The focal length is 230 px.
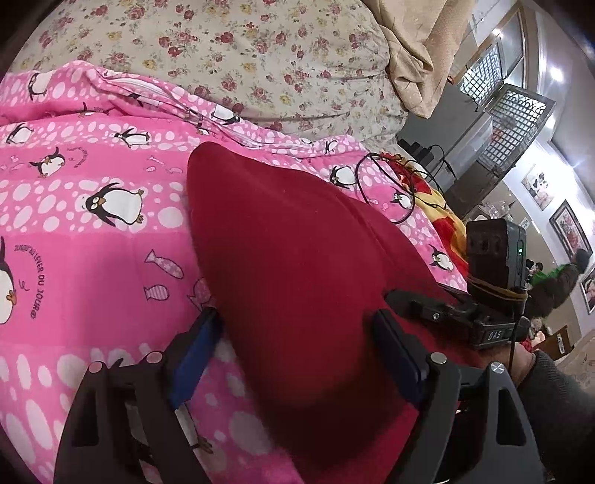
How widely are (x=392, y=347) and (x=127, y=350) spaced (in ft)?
0.388

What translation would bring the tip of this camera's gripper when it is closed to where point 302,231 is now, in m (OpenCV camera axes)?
(0.003, -0.046, 0.009)

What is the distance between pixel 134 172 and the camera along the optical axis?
0.516ft

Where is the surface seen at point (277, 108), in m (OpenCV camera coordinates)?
(-0.036, -0.250, 0.351)

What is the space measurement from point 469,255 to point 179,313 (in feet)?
0.847

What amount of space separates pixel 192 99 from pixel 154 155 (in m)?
0.122

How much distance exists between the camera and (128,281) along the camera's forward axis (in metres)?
0.094

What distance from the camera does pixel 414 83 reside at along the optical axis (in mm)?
554

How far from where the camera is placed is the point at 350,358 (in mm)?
101

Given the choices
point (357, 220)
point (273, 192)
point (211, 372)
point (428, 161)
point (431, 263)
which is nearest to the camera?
point (211, 372)

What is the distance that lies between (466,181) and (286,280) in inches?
76.15

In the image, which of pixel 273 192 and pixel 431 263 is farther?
pixel 431 263

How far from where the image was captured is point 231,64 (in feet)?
0.911

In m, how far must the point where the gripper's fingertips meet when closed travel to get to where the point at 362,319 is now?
0.038

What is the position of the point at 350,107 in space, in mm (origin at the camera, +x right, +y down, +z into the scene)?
(127, -343, 467)

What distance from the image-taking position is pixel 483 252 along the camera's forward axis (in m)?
0.165

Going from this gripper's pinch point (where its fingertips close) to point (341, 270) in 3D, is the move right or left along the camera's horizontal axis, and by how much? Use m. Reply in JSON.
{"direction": "right", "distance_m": 0.027}

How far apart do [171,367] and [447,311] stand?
162 mm

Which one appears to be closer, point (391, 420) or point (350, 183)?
point (391, 420)

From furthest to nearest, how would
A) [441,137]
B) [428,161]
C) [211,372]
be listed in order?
1. [441,137]
2. [428,161]
3. [211,372]

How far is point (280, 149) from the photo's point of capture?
38.0 centimetres

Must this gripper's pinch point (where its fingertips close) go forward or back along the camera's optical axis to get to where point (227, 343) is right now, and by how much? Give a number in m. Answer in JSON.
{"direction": "back", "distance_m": 0.026}

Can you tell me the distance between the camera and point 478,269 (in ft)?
0.566

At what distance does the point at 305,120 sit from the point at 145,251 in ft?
1.315

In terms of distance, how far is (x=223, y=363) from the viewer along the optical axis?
0.316 ft

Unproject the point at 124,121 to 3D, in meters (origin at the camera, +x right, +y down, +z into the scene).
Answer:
(-0.222, -0.164, 0.195)

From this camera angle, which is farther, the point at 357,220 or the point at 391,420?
the point at 357,220
